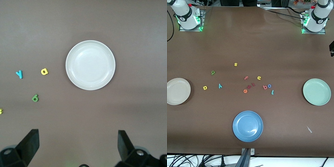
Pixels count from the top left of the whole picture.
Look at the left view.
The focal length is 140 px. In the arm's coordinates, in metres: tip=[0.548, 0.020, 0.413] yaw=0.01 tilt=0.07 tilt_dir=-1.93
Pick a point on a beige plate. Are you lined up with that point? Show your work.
Beige plate: at (90, 64)
Spot straight below the gripper: (87, 80)
Error right in the picture ≈ 0.015 m
Error up in the picture ≈ 0.066 m
Picture right, in the arm's axes = (cos(yaw), sin(yaw)) = (cos(0.01), sin(0.01)) = (1.000, 0.010)
Picture up, in the arm's axes = (-sin(yaw), cos(yaw)) = (-0.010, 1.000)
Move = error right × picture right + error up × picture up = 0.015 × (1.000, 0.010) + 0.066 × (-0.010, 1.000) = (0.014, 0.066) m
Goal = tip + move = (0.548, 0.020) + (0.014, 0.066) = (0.562, 0.086) m
Distance to move = √(0.014² + 0.066²) = 0.067 m
Lined up (within 0.02 m)? 0.067 ≥ 0.02, so no
